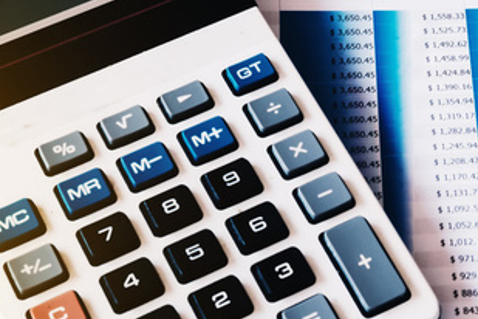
What's the distance between the blue calculator key @ (365, 267) and the point at (174, 44)?
A. 0.120 meters B. 0.085 meters
B. 0.085 meters

What's the distance between the point at (3, 214) and the point at (87, 19)?
A. 0.062 meters B. 0.032 meters C. 0.229 meters D. 0.119 meters
A. 0.062 meters

what depth is the point at (121, 101) at
A. 0.226 meters B. 0.396 meters
B. 0.396 meters

Taking 0.19 meters as the threshold, is the blue calculator key @ (365, 267) beyond it from the camera?
A. Yes B. No
A. Yes

Estimate the distance from the camera to the point at (174, 44).
A. 0.149 meters B. 0.090 meters C. 0.407 meters D. 0.246 meters
C. 0.407 meters

Where along the depth axis is the point at (87, 19), counting from the camera?
A. 0.881 meters B. 0.408 meters
B. 0.408 meters

